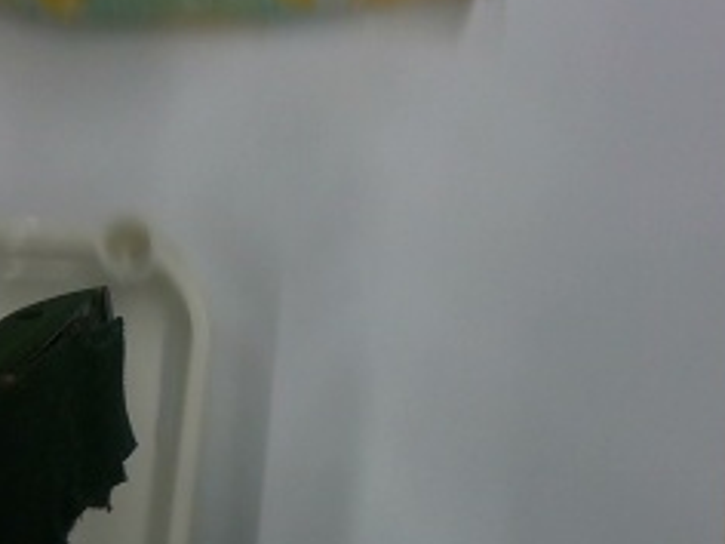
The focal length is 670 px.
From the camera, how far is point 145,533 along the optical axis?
204 millimetres

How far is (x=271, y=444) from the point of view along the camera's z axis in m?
0.214

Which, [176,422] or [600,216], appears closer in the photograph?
[176,422]

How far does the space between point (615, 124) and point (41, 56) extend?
0.197 meters

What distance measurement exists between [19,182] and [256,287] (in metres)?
0.083

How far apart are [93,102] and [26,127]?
23 millimetres

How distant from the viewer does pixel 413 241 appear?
0.742 feet

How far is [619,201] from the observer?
234 millimetres

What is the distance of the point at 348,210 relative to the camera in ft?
0.739

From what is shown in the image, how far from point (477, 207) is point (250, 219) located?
0.077 metres

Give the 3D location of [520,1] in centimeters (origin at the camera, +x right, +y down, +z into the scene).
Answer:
(5.7, -9.6, 24.0)

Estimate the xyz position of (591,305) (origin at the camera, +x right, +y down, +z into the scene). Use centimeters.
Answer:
(7.9, 1.2, 22.9)

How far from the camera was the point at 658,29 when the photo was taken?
0.244 metres

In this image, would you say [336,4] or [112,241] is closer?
[112,241]

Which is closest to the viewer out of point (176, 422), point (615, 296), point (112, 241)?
point (112, 241)

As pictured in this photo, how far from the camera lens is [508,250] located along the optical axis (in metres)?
0.229

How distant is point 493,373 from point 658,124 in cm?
10.8

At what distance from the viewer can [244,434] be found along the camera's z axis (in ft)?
0.699

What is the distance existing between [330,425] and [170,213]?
8.7cm

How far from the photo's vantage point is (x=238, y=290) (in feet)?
0.718

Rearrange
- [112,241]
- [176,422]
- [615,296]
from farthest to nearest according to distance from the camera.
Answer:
[615,296]
[176,422]
[112,241]

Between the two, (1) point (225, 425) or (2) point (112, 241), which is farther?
(1) point (225, 425)

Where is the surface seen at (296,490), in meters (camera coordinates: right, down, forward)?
(-0.021, 0.070, 0.212)
